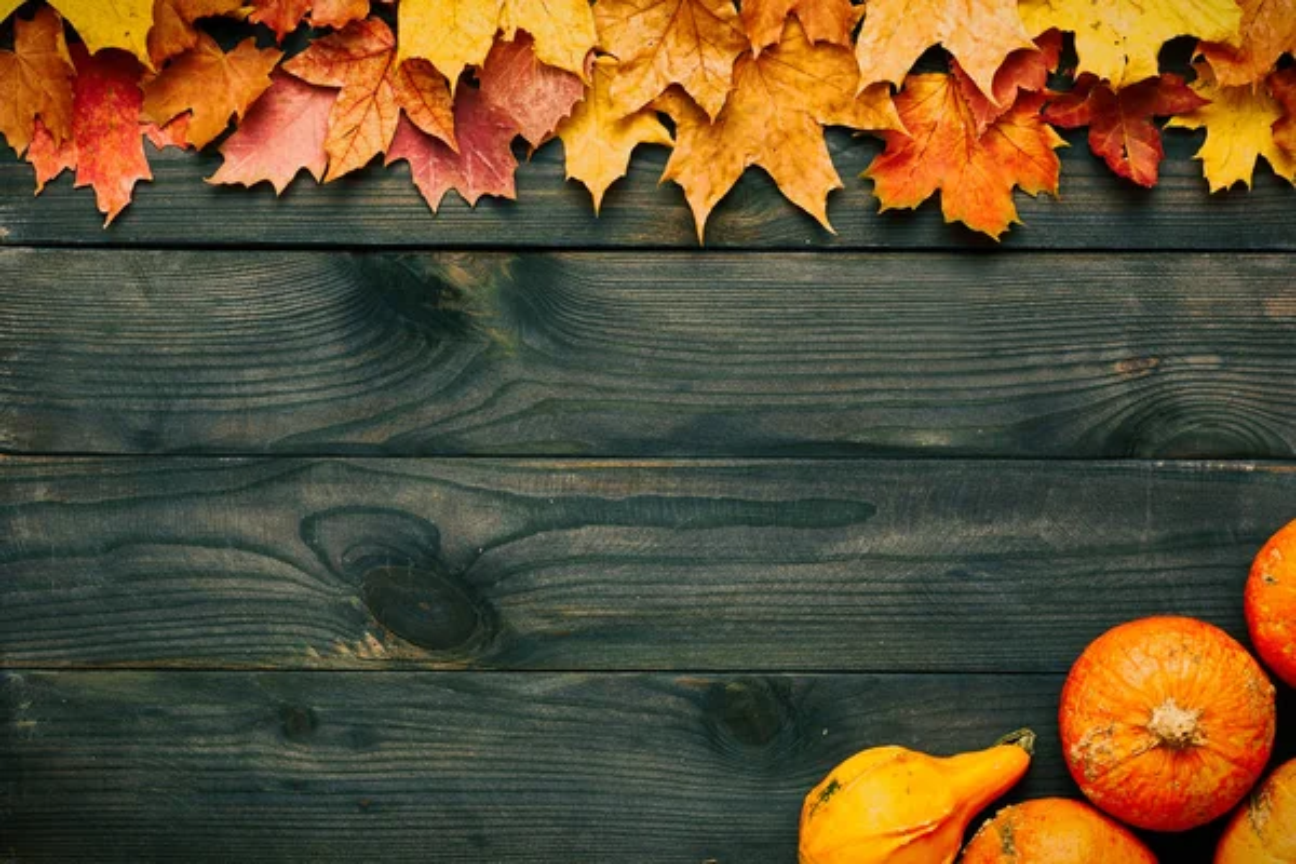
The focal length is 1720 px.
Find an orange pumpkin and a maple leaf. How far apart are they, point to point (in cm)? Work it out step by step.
Orange pumpkin: pixel (1167, 722), depth ≈ 104.2 cm
Maple leaf: pixel (774, 126), depth ≈ 109.9 cm
Gap in the image plane ≈ 43.8 cm
Depth gap = 109.9 − 104.2 = 5.7 cm
Straight-line distance = √(gap in the image plane² + depth gap²) = √(43.8² + 5.7²) = 44.2 cm
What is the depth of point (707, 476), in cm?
114.7
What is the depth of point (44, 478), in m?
1.159
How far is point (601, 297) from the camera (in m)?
1.140
